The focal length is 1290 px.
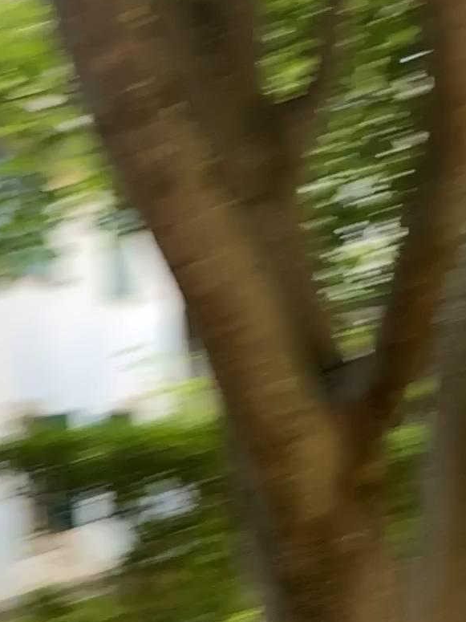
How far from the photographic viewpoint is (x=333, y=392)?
2981 millimetres

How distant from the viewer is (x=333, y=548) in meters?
3.41

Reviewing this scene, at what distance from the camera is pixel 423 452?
3.22 m

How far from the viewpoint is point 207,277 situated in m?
2.78

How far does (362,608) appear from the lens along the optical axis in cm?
349

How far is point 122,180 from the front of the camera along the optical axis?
267cm

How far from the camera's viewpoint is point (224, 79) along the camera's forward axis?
2.67m

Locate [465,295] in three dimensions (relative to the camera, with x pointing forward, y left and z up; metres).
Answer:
(2.90, -0.52, 0.04)

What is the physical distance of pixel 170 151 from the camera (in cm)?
261

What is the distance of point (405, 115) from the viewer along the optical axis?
3488 mm
